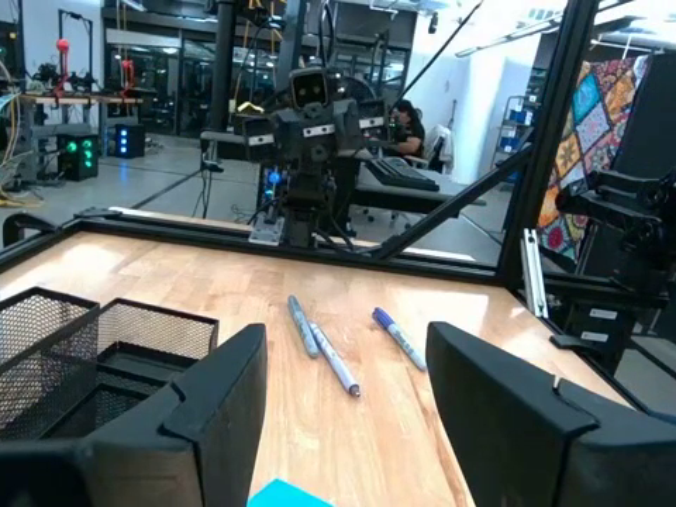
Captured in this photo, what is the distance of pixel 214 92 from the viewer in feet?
3.993

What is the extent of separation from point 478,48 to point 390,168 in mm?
4136

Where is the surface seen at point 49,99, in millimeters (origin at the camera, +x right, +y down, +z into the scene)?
(-2672, -1433, 4016)

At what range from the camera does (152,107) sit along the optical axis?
4.882 meters

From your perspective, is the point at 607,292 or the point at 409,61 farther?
the point at 409,61

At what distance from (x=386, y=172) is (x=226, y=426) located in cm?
126.4

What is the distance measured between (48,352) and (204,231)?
0.486 m

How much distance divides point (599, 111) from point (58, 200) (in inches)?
170.08

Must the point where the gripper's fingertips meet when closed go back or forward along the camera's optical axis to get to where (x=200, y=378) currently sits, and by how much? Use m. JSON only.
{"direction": "back", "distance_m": 0.036}

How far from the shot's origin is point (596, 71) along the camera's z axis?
12.302 ft

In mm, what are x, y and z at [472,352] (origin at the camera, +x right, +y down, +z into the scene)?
(25, 18, 87)

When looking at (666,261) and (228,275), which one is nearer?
(228,275)

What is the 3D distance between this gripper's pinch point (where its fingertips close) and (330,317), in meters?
0.457

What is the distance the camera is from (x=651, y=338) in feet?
9.667

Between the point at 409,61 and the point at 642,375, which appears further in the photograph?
the point at 409,61

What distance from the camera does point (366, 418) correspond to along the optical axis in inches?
15.23

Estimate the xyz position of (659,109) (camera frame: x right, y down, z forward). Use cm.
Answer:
(208.4, -93.8, 312.1)

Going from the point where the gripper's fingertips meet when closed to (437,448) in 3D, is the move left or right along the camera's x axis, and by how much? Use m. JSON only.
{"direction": "right", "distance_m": 0.077}

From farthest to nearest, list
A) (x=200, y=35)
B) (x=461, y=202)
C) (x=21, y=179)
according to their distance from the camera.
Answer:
1. (x=200, y=35)
2. (x=21, y=179)
3. (x=461, y=202)

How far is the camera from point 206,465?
0.198ft

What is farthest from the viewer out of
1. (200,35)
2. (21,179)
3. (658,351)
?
(200,35)

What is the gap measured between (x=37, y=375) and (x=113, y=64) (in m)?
5.356

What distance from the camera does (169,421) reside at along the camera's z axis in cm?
6.0

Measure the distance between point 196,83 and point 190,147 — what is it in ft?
2.312

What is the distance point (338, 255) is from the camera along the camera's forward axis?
755 millimetres

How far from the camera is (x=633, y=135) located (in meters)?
3.300

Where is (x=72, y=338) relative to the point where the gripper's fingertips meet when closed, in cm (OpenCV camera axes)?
(-20.3, 4.4, 21.9)
